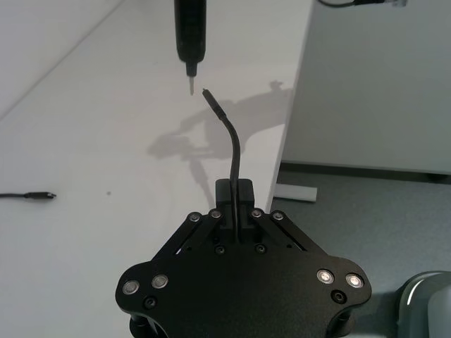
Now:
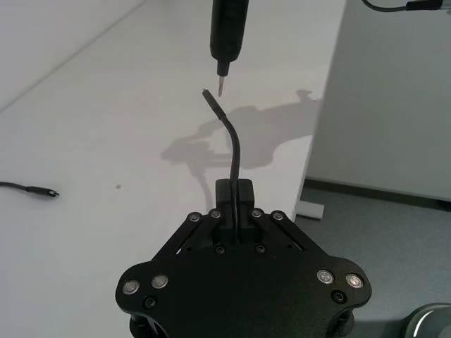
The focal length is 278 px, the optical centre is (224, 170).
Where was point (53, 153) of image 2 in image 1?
[46, 160]
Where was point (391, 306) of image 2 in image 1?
[386, 278]
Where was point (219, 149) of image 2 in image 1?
[198, 143]
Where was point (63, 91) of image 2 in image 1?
[49, 99]
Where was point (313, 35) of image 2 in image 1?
[284, 26]
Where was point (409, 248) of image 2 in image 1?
[401, 222]
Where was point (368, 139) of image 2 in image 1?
[354, 119]
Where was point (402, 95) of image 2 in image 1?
[382, 74]
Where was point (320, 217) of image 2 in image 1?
[314, 199]
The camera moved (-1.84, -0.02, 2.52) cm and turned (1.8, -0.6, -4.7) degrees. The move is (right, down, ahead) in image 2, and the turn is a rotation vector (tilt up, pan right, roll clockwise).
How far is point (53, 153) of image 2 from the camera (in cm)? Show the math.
In image 1: (46, 160)
Lens distortion: small
Corrected for the turn = (46, 160) rotated by (-1.8, 0.6, 4.7) degrees = (51, 154)
Shift in x = 51 - 53 = -2 px, too small to triangulate
Depth ≈ 35.8 cm
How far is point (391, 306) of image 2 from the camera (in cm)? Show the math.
In image 1: (386, 278)
Lens distortion: small
Corrected for the turn = (386, 278) rotated by (-1.8, 0.6, 4.7) degrees = (382, 302)
Shift in x = 382 - 391 = -9 px, too small to triangulate
Depth ≈ 100.4 cm
